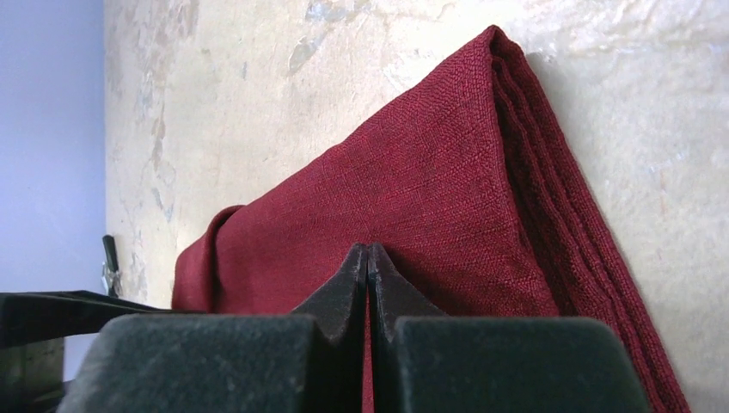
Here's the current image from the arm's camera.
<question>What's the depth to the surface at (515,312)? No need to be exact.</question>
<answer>11 centimeters</answer>
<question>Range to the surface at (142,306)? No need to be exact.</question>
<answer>23 centimeters</answer>
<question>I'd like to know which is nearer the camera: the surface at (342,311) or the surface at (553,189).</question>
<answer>the surface at (342,311)</answer>
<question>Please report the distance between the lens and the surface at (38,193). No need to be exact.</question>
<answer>57 centimeters</answer>
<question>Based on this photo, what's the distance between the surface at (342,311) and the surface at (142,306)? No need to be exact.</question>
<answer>20 centimeters</answer>
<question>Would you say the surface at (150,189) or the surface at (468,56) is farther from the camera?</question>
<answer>the surface at (150,189)</answer>
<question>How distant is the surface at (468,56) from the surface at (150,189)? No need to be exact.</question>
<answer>40 centimeters</answer>
